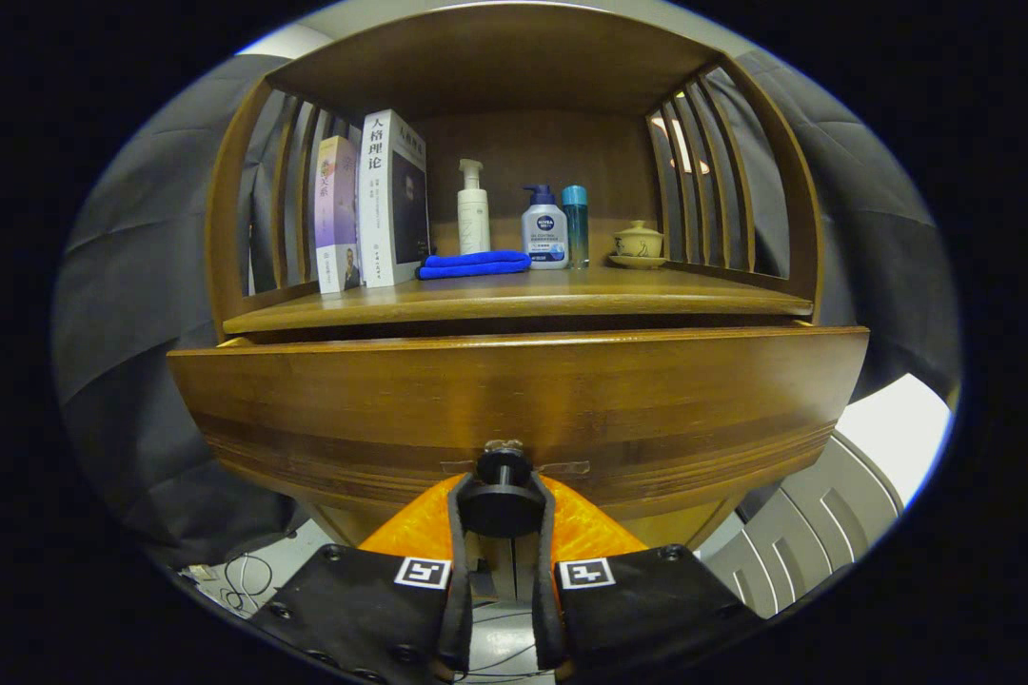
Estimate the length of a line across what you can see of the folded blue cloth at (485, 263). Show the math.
Real size: about 13.6 cm
Edges: (418, 269), (531, 259)
Apparent size = sqrt((531 - 418)^2 + (269 - 259)^2) = 113 px
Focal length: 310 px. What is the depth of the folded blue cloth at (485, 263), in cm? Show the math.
Distance = focal length * real size / apparent size = 310 * 13.6 / 113 = 37.3 cm
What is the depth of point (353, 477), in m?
0.15
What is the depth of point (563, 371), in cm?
12.3
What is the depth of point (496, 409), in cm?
13.1
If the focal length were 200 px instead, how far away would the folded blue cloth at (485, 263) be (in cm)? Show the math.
Distance = focal length * real size / apparent size = 200 * 13.6 / 113 = 24.1 cm
